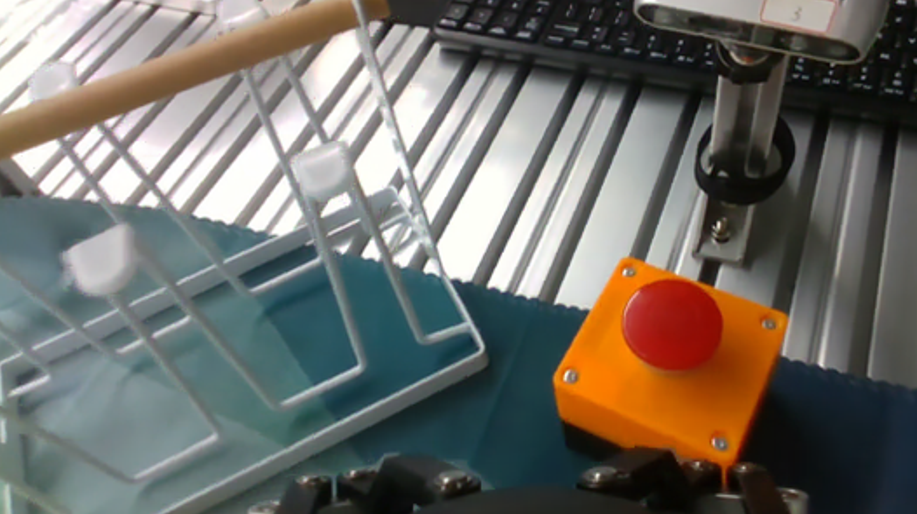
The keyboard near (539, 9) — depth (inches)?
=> 21.7
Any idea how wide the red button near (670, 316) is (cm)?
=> 3.9
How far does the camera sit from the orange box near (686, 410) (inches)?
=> 12.3
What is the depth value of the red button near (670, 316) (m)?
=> 0.313
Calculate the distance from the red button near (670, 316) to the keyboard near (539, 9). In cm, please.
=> 31.0
